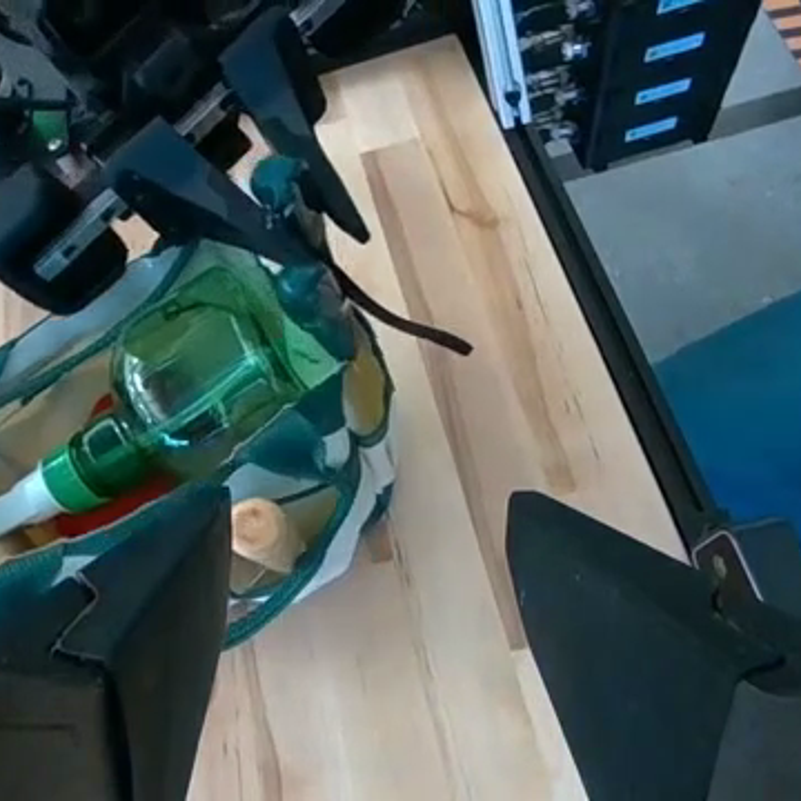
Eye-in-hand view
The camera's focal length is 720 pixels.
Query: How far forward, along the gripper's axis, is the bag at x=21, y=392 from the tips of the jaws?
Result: 0.178 meters more.
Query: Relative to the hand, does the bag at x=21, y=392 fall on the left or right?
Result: I'm going with left.
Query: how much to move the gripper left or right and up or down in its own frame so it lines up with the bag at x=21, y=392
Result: Move the gripper 0.126 meters left and 0.039 meters down.
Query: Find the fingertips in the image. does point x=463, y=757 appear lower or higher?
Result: Point x=463, y=757 is lower in the image.
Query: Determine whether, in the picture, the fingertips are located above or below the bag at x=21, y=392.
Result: The fingertips appear below the bag at x=21, y=392 in the picture.
